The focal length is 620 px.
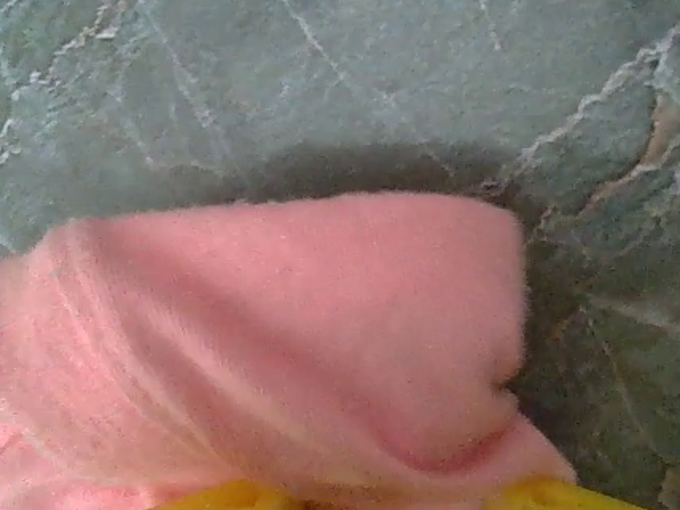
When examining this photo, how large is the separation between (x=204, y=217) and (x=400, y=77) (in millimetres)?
33

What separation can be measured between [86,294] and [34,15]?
59 mm

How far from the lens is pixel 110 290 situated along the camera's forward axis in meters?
0.09

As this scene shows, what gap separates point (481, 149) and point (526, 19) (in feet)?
0.06

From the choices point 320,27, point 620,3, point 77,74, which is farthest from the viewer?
point 77,74

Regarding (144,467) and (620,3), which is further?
(144,467)

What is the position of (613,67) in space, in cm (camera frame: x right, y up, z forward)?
(3.2, 2.2, 7.0)

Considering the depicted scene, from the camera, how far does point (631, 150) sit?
72 millimetres

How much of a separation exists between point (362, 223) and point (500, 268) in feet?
0.06

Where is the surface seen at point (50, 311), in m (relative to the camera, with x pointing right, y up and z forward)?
(-0.040, -0.008, 0.090)

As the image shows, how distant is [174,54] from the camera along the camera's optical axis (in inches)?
4.02

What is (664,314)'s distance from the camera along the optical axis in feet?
0.25

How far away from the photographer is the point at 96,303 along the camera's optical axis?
0.09m

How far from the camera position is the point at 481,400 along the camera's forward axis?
0.08 meters

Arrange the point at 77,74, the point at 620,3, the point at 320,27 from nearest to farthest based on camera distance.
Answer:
the point at 620,3 → the point at 320,27 → the point at 77,74

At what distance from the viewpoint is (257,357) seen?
0.08m

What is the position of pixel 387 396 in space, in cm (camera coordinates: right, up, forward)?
(0.6, -1.8, 8.0)

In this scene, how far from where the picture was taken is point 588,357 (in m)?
0.08

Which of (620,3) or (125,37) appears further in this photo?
(125,37)

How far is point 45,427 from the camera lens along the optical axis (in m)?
0.09

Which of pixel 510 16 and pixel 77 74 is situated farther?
pixel 77 74

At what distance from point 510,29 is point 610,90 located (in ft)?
0.05
